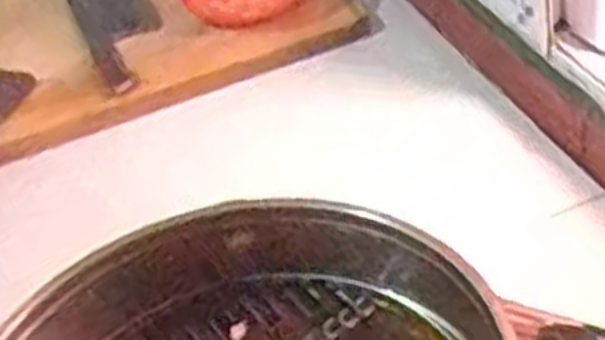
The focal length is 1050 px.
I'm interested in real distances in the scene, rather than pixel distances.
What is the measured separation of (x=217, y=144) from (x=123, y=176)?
0.10 meters

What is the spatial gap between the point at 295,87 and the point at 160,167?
0.557 feet

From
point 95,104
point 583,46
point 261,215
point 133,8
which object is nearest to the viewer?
point 261,215

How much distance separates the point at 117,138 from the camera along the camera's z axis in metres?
1.09

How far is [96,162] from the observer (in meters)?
1.10

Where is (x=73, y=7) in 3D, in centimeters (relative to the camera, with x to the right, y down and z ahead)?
(-27.7, -19.8, 129.0)

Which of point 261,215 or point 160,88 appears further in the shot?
point 160,88

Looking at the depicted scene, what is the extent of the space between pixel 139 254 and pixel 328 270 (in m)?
0.15

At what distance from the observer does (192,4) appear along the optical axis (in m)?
1.15

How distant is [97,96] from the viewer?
1072mm

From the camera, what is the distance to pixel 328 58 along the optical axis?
1090mm

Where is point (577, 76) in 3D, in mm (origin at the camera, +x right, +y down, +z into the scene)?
(246, -83, 922)

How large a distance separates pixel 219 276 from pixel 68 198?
0.36 meters

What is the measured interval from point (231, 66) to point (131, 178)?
16.2cm

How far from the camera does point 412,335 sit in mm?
777

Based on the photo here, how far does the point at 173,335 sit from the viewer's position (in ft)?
2.66

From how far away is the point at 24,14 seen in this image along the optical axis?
4.207ft

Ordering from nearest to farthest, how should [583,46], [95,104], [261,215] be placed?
[261,215] < [583,46] < [95,104]

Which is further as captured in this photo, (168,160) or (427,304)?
(168,160)

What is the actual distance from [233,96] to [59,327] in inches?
15.42

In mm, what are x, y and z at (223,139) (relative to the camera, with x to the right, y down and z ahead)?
(-84, -33, 1130)

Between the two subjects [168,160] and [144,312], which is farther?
[168,160]

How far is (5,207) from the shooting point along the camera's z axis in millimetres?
1095
